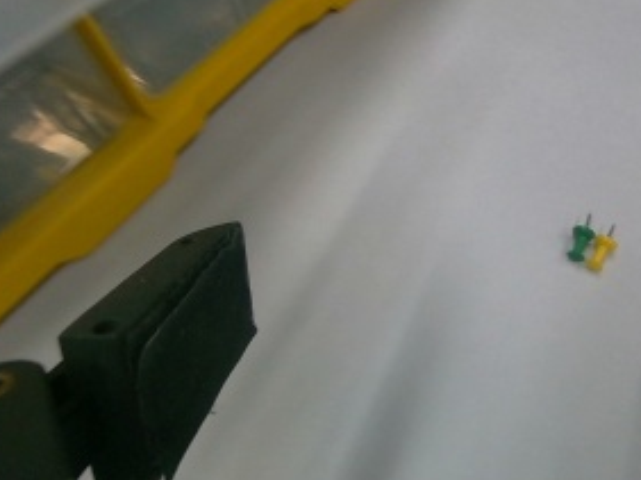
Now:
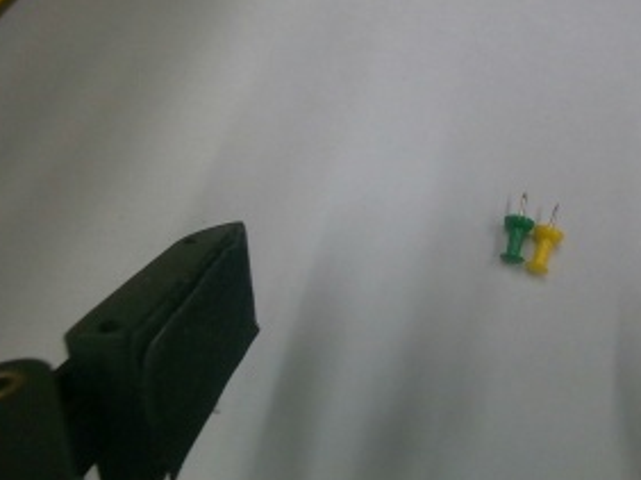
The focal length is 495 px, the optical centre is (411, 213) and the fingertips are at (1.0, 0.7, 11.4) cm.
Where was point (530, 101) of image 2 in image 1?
[602, 151]
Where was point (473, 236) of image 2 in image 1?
[546, 242]
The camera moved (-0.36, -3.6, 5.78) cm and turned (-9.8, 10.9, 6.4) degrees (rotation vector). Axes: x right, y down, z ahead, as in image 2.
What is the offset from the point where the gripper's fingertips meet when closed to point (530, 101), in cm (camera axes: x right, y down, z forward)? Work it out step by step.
Match in image 1: (602, 151)
Lens distortion: small
With the camera's turn undone = (602, 151) rotated by (9.8, -10.9, -6.4) degrees = (493, 52)
Shift in y = 52 − 101 = -49 px
Pixels from centre = 52 − 213 = -161 px
Depth = (focal length × move down − pixels from centre × move ahead) ÷ shift = (495 × (-3.6) − (-161) × 5.78) ÷ (-49) = (-1782 − (-930.58)) ÷ (-49) = -851.42 ÷ (-49) = 17.4 cm
Right of the camera = (x − centre x) × depth ÷ focal length = (530 − 411) × 17.4 ÷ 495 = 4.2 cm
Down from the camera = (y − centre y) × depth ÷ focal length = (101 − 213) × 17.4 ÷ 495 = -3.9 cm
From the fingertips = (right, down, depth) − fingertips = (4.2, -3.9, 17.4) − (1.0, 0.7, 11.4) = (3.2, -4.6, 6.0) cm
Is that point where the fingertips would close? no
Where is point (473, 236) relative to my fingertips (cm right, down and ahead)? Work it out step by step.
Match in image 1: (546, 242)
Lens distortion: small
With the camera's turn undone = (546, 242) rotated by (9.8, -10.9, -6.4) degrees = (447, 148)
Shift in y = 148 − 236 = -88 px
Pixels from centre = 148 − 213 = -65 px
Depth = (focal length × move down − pixels from centre × move ahead) ÷ shift = (495 × (-3.6) − (-65) × 5.78) ÷ (-88) = (-1782 − (-375.7)) ÷ (-88) = -1406.3 ÷ (-88) = 16.0 cm
Right of the camera = (x − centre x) × depth ÷ focal length = (473 − 411) × 16.0 ÷ 495 = 2.0 cm
Down from the camera = (y − centre y) × depth ÷ focal length = (236 − 213) × 16.0 ÷ 495 = 0.7 cm
From the fingertips = (right, down, depth) − fingertips = (2.0, 0.7, 16.0) − (1.0, 0.7, 11.4) = (1.0, 0.0, 4.6) cm
Is that point where the fingertips would close? no
